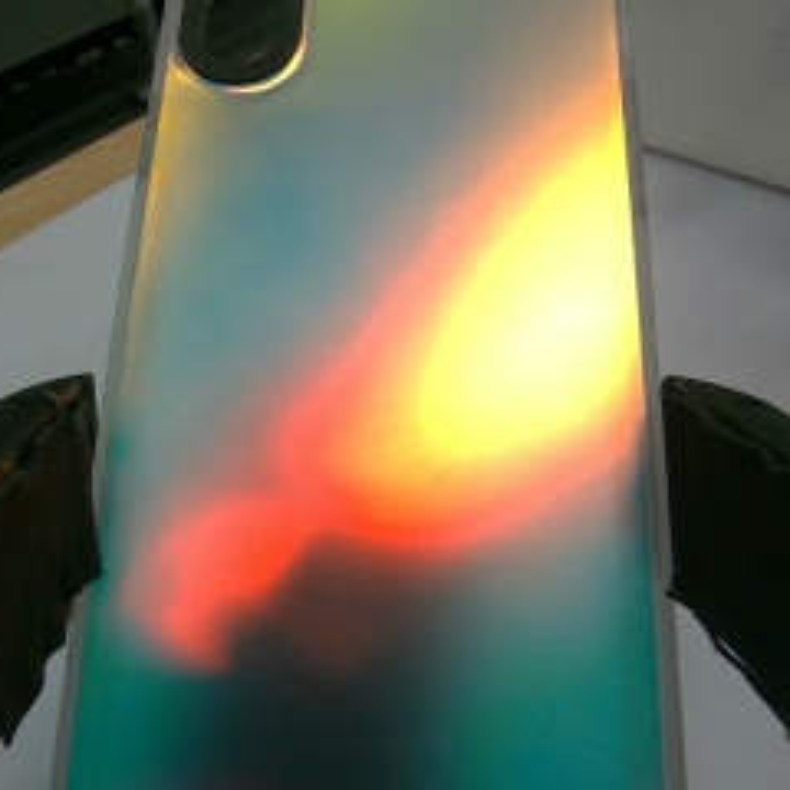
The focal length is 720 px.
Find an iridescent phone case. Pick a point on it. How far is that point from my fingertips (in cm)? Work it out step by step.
Where the fingertips would meet: pixel (367, 443), depth: about 11.4 cm
Iridescent phone case: pixel (376, 617), depth: about 8.4 cm
Ahead = object depth - fingertip depth = 8.4 - 11.4 = -3.0 cm
Right of the fingertips: about -0.1 cm
Down from the fingertips: about 1.9 cm
Distance = sqrt(ahead^2 + right^2 + down^2) = sqrt((-3.0)^2 + (-0.1)^2 + 1.9^2) = 3.6 cm
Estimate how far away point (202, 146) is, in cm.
9.8
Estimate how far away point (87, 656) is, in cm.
8.7
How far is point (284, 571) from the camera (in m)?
0.087
